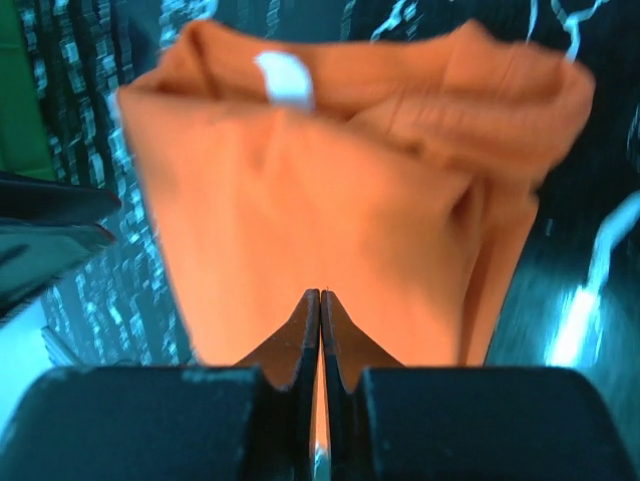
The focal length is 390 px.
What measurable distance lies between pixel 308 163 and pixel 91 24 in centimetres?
26.2

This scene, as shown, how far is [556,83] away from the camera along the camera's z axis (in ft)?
0.405

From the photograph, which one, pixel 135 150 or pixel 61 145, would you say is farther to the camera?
pixel 61 145

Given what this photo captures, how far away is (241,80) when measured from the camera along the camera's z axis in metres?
0.213

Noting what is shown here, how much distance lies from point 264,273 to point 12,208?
0.134 metres

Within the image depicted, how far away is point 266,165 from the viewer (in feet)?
0.592

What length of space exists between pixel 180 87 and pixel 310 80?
0.329 feet

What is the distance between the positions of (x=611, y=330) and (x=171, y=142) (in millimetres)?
223

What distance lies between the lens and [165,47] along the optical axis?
257 millimetres

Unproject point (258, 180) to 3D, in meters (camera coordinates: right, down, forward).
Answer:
(-0.029, -0.028, 0.186)

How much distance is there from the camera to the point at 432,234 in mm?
139

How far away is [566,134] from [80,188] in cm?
23.1

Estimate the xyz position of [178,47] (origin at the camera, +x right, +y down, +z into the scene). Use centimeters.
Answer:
(-8.2, -11.2, 22.8)

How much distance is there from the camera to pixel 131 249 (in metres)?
0.384

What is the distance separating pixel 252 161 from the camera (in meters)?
0.184

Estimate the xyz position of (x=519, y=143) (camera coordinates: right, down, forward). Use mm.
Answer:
(64, -31, 125)

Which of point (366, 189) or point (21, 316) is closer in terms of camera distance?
point (366, 189)

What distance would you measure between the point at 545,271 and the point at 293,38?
6.05 inches

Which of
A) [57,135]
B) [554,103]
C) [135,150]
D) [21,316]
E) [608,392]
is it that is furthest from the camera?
[21,316]

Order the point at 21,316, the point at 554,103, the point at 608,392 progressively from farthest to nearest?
the point at 21,316 > the point at 608,392 > the point at 554,103

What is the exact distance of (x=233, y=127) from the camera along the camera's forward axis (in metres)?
0.184

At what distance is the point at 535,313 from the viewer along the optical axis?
0.510 feet

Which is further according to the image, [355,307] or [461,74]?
[355,307]
